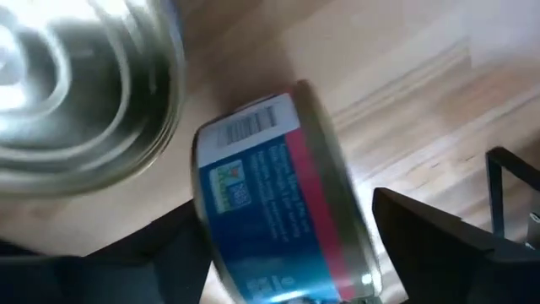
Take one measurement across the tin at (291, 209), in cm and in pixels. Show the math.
Real size ≈ 4.2 cm
Edge pixels: (210, 238), (352, 188)
Size in the image = √((352 - 210)² + (238 - 188)²) = 151 px
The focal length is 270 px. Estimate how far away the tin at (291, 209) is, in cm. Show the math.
Distance = focal length · real size / size in the image = 270 · 4.2 / 151 = 7.5 cm
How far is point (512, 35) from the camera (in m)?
0.149
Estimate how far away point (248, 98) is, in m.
0.140
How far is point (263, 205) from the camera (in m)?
0.075
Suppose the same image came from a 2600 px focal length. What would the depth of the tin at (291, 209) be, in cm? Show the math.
Distance = focal length · real size / size in the image = 2600 · 4.2 / 151 = 72.3 cm
